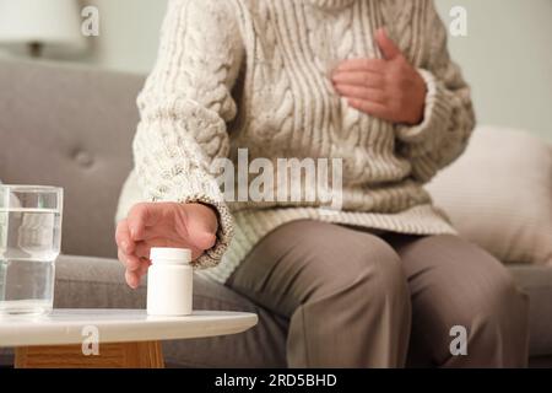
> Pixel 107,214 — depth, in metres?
2.70 m or so.
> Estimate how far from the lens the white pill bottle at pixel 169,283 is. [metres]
1.53 m.
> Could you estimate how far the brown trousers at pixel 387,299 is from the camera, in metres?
That's 1.88 m.
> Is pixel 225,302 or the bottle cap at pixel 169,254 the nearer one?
That's the bottle cap at pixel 169,254.
